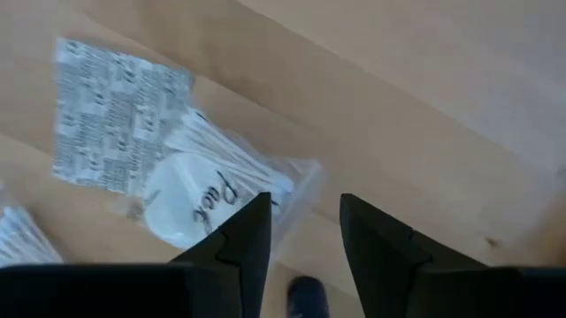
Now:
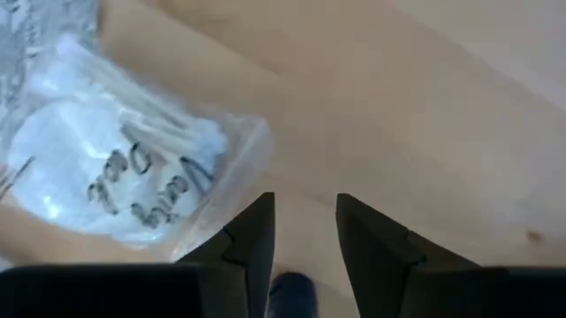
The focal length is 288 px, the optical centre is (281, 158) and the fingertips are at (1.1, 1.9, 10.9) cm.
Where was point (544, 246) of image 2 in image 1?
[499, 249]
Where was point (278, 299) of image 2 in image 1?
[293, 299]
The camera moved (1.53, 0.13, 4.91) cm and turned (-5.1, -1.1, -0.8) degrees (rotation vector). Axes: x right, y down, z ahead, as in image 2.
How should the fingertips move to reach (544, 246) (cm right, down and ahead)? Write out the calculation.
Same point in image 1: (499, 249)
Lens distortion: small
Corrected for the turn = (499, 249) rotated by (5.1, 1.1, 0.8) degrees = (501, 226)
Disparity in x = 501 - 544 = -43 px
Pixels from centre = 501 - 281 = 220 px
Depth = (focal length × move right - pixels from centre × move ahead) / disparity = (288 × 1.53 - 220 × 4.91) / (-43) = (440.64 - 1080.2) / (-43) = -639.56 / (-43) = 14.9 cm
Right of the camera = (x - centre x) × depth / focal length = (544 - 281) × 14.9 / 288 = 13.6 cm
Down from the camera = (y - centre y) × depth / focal length = (246 - 158) × 14.9 / 288 = 4.6 cm
From the fingertips = (right, down, depth) - fingertips = (13.6, 4.6, 14.9) - (1.1, 1.9, 10.9) = (12.5, 2.7, 4.0) cm
Is that point where the fingertips would close? no
